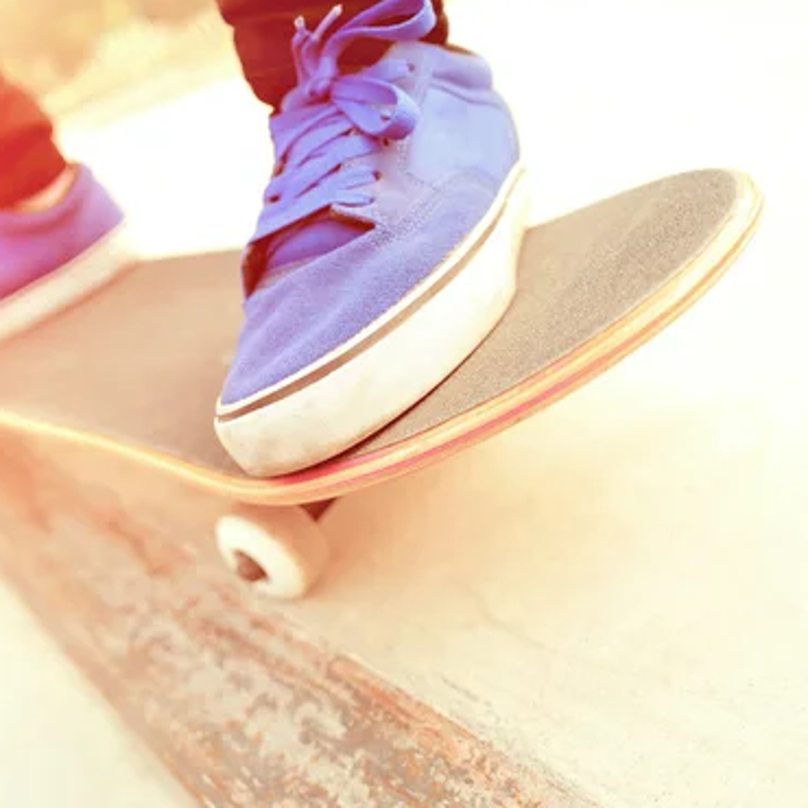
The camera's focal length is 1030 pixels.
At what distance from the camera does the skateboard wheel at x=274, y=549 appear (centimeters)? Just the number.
49.9

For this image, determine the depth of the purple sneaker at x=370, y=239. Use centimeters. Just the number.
44.6

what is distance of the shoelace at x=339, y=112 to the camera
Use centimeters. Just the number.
50.1

